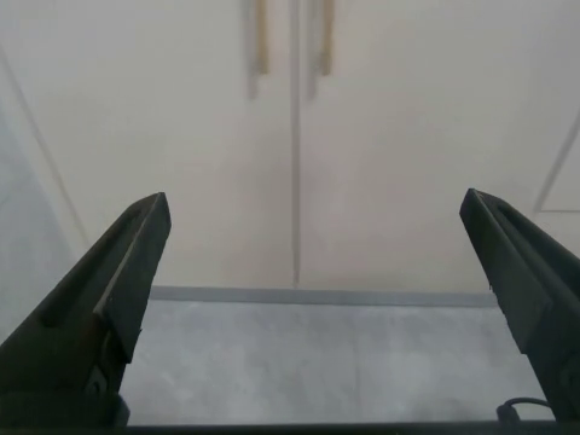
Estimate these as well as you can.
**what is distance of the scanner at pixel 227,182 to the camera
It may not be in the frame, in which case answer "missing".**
missing

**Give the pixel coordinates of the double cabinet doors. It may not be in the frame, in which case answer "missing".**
388,144

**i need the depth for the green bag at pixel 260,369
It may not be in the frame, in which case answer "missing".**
missing

